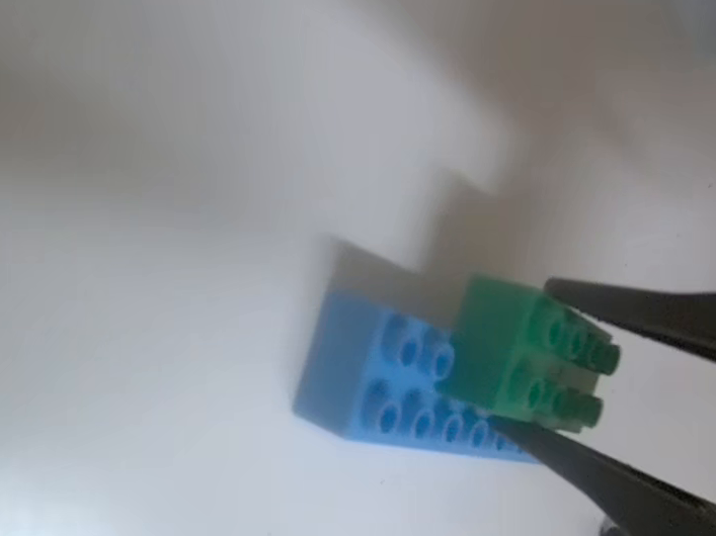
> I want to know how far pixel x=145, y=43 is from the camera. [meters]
Around 0.123 meters.
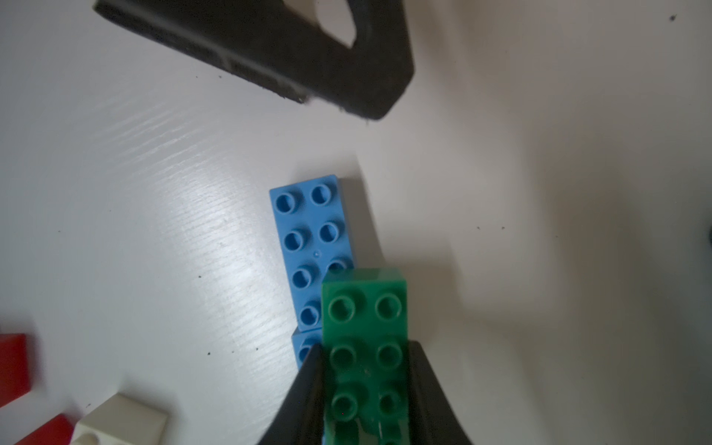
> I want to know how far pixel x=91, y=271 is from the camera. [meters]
Around 0.131 meters.
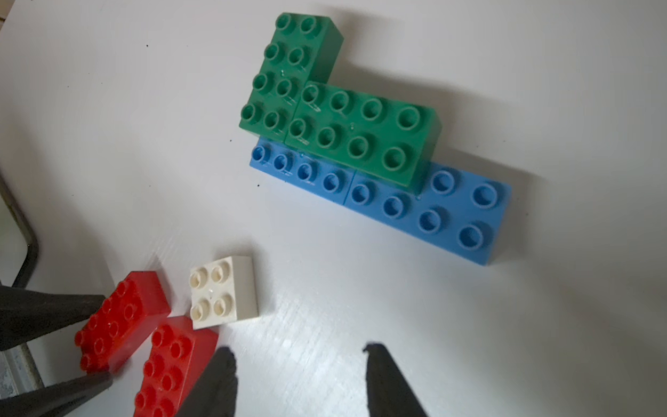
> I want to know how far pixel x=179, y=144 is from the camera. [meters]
Around 0.238 meters.
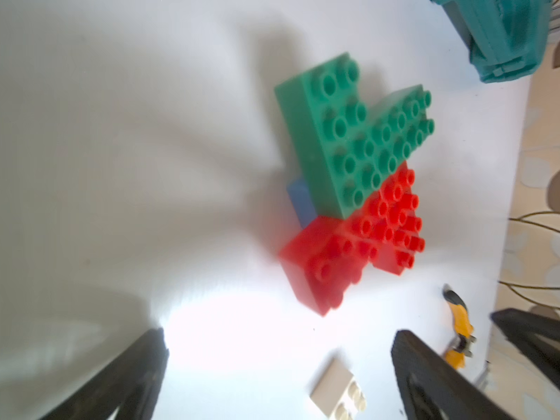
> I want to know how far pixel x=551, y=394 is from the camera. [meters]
Around 0.481 meters.
